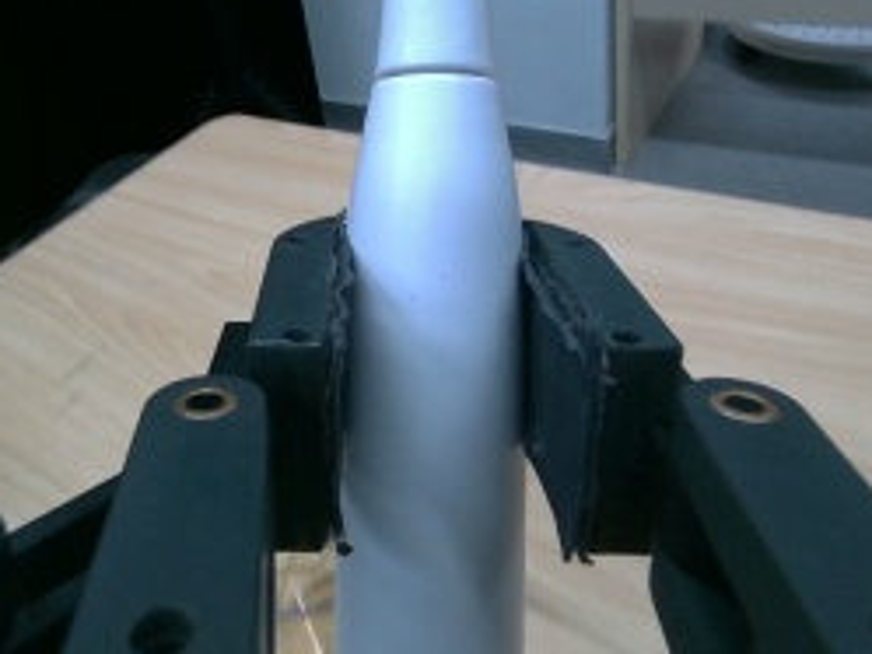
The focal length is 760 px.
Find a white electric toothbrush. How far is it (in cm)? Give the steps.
Position in the image: (432, 456)
Endpoints: (351, 234), (520, 234)
Size in the image = 520 - 351 = 169 px
Physical size ≈ 2.1 cm
Depth = focal length * physical size / size in the image = 760 * 2.1 / 169 = 9.4 cm
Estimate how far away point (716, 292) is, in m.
0.39
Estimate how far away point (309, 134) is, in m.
0.62
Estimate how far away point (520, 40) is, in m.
1.45
